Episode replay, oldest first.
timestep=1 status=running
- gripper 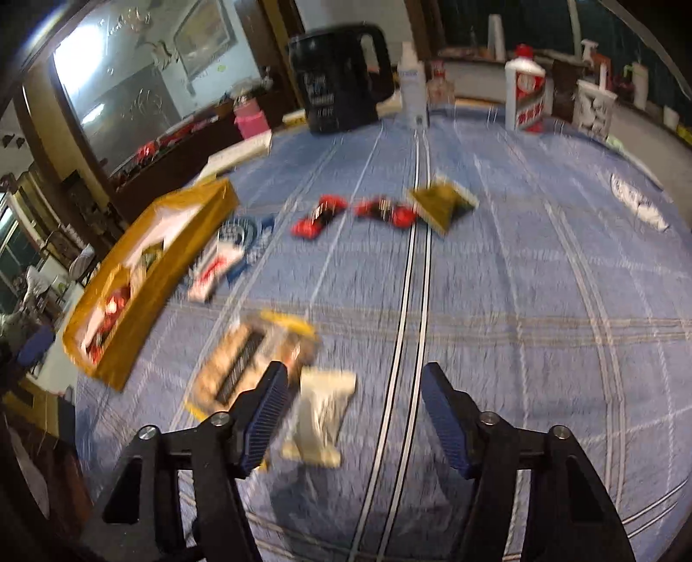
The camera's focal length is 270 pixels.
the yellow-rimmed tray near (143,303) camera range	21.6 centimetres
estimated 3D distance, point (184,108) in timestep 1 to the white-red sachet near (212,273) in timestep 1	502.8 centimetres
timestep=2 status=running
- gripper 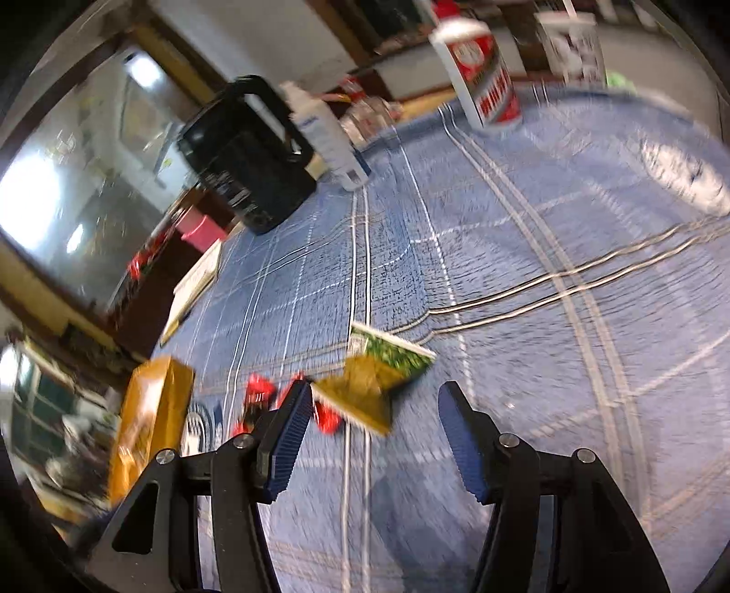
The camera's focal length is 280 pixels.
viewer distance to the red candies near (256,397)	21.3 centimetres
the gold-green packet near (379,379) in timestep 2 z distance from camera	14.7 centimetres
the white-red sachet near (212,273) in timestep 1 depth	24.2 centimetres
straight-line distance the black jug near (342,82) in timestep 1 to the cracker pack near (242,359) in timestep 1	49.8 centimetres
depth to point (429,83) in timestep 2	100.5 centimetres
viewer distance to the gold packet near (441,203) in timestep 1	21.3 centimetres
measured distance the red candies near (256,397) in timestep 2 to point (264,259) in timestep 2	22.6 centimetres
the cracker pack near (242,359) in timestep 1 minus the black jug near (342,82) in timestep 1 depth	-21.8 centimetres
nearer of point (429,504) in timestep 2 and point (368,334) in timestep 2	Point (429,504) in timestep 2
